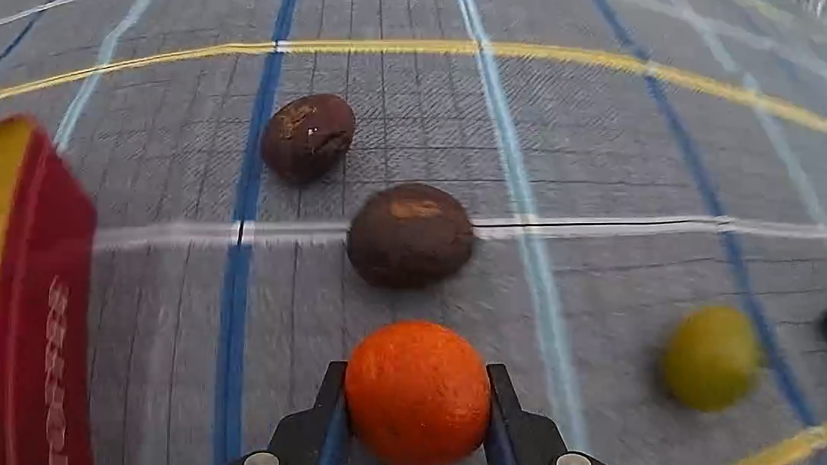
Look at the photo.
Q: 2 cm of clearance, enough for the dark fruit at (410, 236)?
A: No.
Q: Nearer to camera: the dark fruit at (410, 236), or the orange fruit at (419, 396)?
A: The orange fruit.
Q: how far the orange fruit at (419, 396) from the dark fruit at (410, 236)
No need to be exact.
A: Approx. 5 cm.
